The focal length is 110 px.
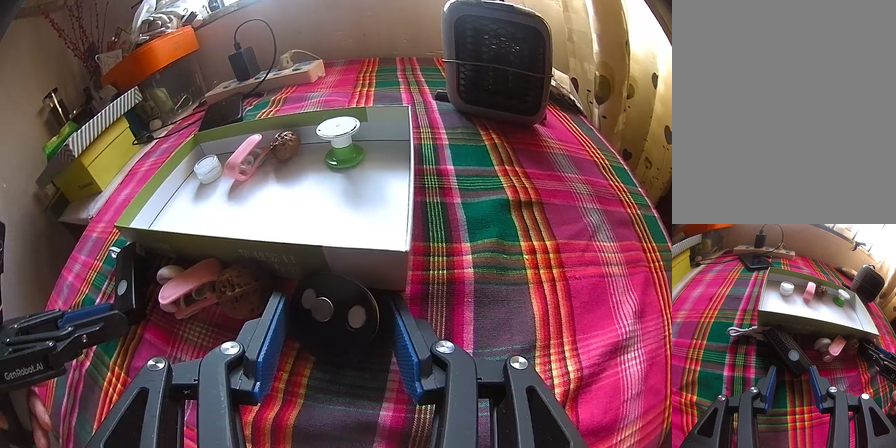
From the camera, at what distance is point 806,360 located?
11.9 cm

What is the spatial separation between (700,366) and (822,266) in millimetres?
552

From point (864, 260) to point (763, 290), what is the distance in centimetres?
70.6

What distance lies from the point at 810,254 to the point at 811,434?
0.68 m

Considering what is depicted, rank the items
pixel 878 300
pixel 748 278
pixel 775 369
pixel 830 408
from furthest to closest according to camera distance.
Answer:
pixel 878 300 > pixel 748 278 > pixel 775 369 > pixel 830 408

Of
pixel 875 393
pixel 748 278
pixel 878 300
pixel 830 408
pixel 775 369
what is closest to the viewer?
pixel 830 408

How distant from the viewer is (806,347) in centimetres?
15.5

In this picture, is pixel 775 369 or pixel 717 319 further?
pixel 717 319

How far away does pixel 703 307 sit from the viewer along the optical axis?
0.15 meters

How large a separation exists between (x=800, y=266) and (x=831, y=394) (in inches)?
15.51

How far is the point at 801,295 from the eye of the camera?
0.724 feet

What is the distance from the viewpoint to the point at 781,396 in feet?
0.37

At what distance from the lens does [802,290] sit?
234 mm

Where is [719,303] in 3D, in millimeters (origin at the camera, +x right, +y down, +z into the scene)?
(-117, -59, 166)

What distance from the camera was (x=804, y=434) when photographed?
0.09 m

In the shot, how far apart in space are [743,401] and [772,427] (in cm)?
6.3

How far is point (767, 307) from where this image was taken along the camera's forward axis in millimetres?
179

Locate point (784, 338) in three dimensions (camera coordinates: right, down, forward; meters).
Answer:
(0.001, 0.002, 0.129)

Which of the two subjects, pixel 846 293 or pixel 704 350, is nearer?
pixel 704 350

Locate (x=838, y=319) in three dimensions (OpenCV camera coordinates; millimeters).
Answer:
(115, -36, 209)

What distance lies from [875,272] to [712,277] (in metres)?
0.48

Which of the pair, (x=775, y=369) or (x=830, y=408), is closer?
(x=830, y=408)

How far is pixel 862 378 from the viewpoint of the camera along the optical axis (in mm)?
143
